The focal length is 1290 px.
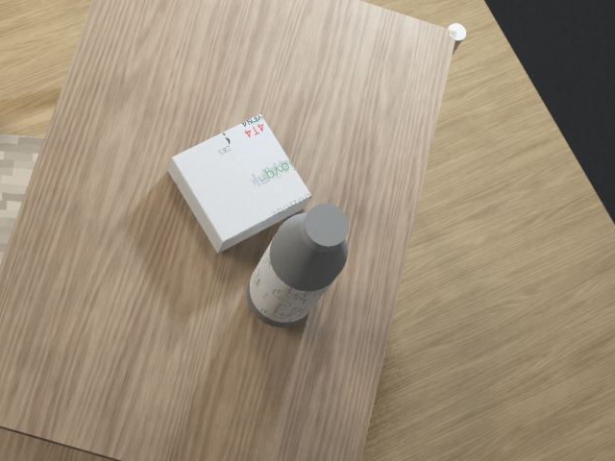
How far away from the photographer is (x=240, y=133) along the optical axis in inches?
39.86

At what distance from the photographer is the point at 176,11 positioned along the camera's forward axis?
42.03 inches

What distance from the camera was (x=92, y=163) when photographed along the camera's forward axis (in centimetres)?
100.8

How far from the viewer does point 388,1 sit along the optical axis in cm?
148.8

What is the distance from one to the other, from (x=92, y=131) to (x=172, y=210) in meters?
0.090

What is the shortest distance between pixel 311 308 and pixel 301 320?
2.0 cm

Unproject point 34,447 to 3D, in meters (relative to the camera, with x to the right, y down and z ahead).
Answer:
(-0.261, 0.207, 1.230)

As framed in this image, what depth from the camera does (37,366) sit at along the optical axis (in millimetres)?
947

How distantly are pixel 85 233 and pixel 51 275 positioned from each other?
1.65 inches

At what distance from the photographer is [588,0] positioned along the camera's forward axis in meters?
2.582

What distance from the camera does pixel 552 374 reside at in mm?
1379

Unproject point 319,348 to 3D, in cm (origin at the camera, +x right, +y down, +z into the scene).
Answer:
(0.9, 9.1, 99.8)

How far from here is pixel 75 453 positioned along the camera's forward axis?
4.057ft

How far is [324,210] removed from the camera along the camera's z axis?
85.6 centimetres

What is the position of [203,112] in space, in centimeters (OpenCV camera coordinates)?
(-8.4, -9.5, 104.2)

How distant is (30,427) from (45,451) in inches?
12.26

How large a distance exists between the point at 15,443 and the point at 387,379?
1.249 ft

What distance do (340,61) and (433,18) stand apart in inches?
17.25
